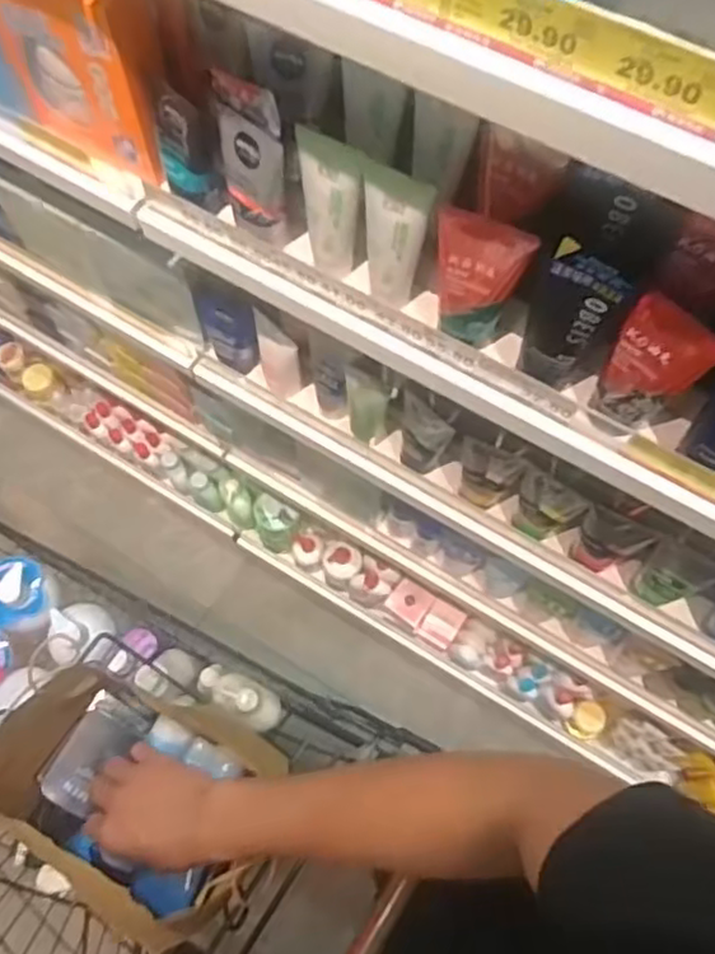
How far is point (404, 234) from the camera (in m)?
0.591
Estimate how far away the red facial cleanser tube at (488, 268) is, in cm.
58.6
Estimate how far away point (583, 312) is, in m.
0.553
